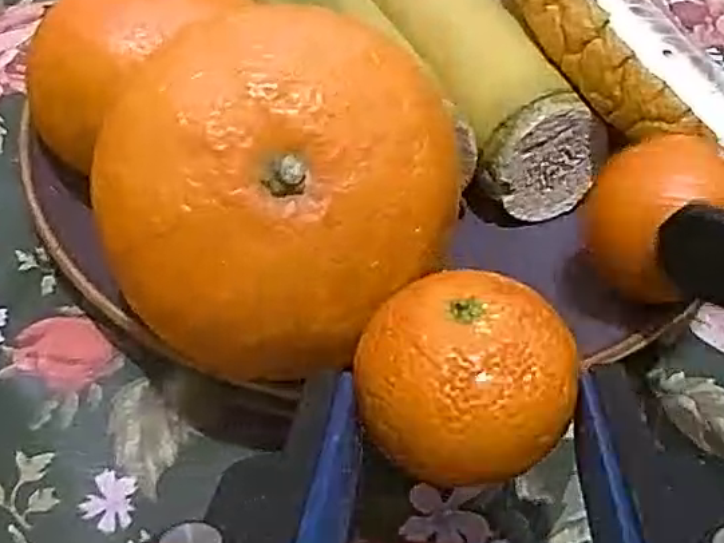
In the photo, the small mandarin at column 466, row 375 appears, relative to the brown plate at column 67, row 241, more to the right.
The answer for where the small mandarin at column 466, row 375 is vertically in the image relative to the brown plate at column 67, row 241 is down.
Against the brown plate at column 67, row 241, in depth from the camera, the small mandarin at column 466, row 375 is closer.
